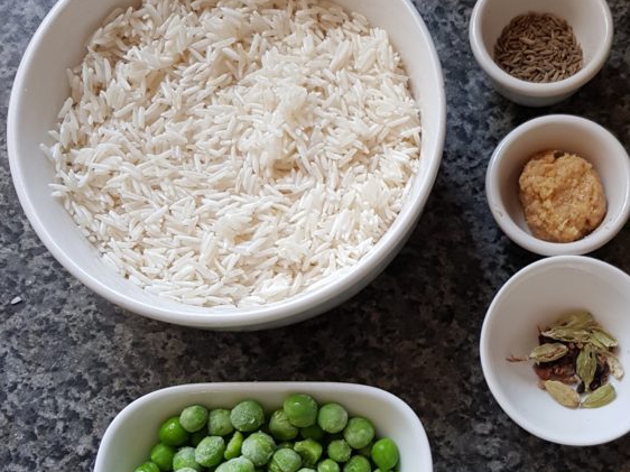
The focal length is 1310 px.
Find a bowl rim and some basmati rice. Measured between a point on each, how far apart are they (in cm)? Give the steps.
Bowl rim: at (227, 313), depth ≈ 44.3 cm
Basmati rice: at (234, 140), depth ≈ 47.0 cm
Offset across the image ≈ 6.2 cm
Depth offset = 47.0 - 44.3 = 2.7 cm
Straight-line distance = √(offset across the image² + depth offset²) = √(6.2² + 2.7²) = 6.8 cm
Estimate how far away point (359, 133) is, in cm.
46.8
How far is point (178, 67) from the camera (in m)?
0.477
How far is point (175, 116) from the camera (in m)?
0.472
